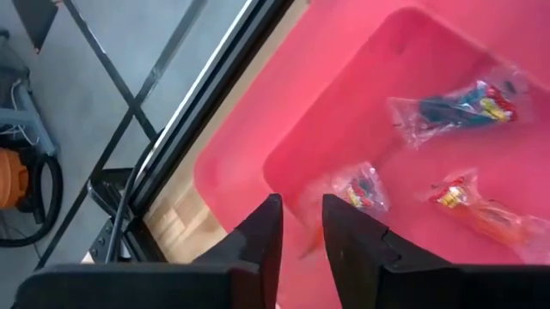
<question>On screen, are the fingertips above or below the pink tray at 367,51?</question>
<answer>below</answer>
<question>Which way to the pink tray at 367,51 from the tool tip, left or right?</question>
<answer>right</answer>
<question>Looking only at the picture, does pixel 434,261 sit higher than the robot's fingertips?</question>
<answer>no</answer>
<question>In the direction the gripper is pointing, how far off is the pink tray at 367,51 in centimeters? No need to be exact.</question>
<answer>11 cm</answer>
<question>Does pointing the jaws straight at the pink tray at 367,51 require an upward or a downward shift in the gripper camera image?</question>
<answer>up</answer>
